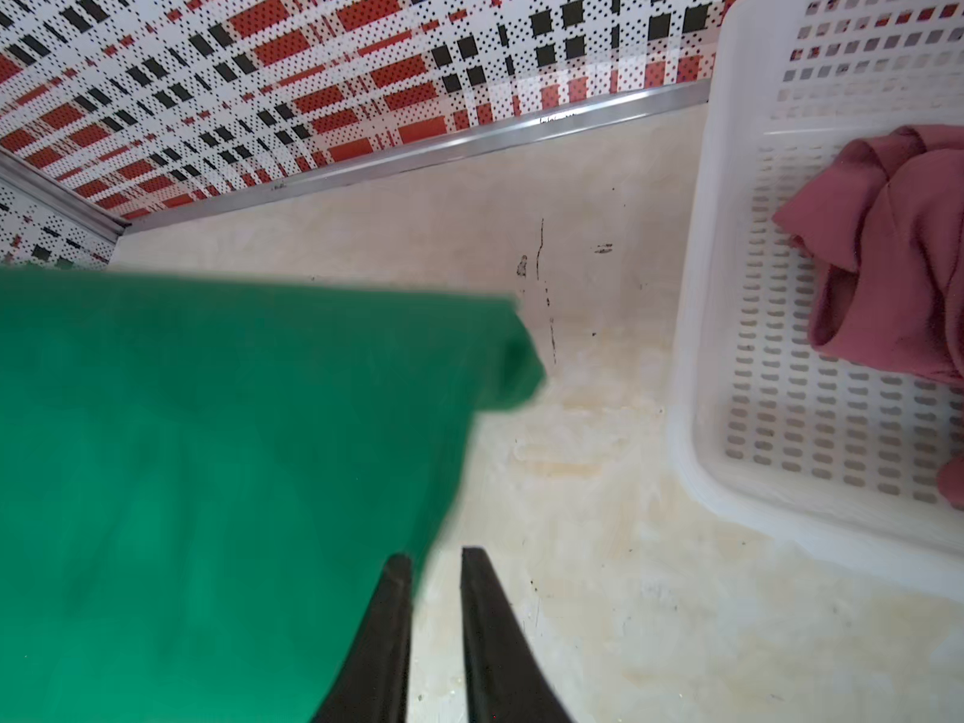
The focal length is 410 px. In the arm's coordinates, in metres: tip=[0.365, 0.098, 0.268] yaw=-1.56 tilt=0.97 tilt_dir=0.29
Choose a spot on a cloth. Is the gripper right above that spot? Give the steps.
Cloth: pixel (896, 219)
Spot straight below the gripper: (556, 567)
Offset right in the image ~ 0.233 m
Offset up in the image ~ 0.176 m
Image right, in the arm's axes = (cos(yaw), sin(yaw)) = (cos(-1.56), sin(-1.56)) = (0.011, -1.000)
Image up, in the arm's axes = (-sin(yaw), cos(yaw)) = (1.000, 0.011)
Move = offset right * image right + offset up * image up = 0.233 * (0.011, -1.000) + 0.176 * (1.000, 0.011) = (0.179, -0.231) m
New position = tip + move = (0.365, 0.098) + (0.179, -0.231) = (0.544, -0.133) m
Length of the move = sqrt(0.179**2 + (-0.231)**2) = 0.292 m
Lined up (within 0.02 m)? 0.292 >= 0.02, so no
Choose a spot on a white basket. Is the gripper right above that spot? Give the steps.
White basket: pixel (811, 443)
Spot straight below the gripper: (556, 567)
Offset right in the image ~ 0.176 m
Offset up in the image ~ 0.068 m
Image right, in the arm's axes = (cos(yaw), sin(yaw)) = (cos(-1.56), sin(-1.56)) = (0.011, -1.000)
Image up, in the arm's axes = (-sin(yaw), cos(yaw)) = (1.000, 0.011)
Move = offset right * image right + offset up * image up = 0.176 * (0.011, -1.000) + 0.068 * (1.000, 0.011) = (0.070, -0.175) m
New position = tip + move = (0.365, 0.098) + (0.070, -0.175) = (0.435, -0.077) m
Length of the move = sqrt(0.070**2 + (-0.175)**2) = 0.188 m
Lined up (within 0.02 m)? 0.188 >= 0.02, so no
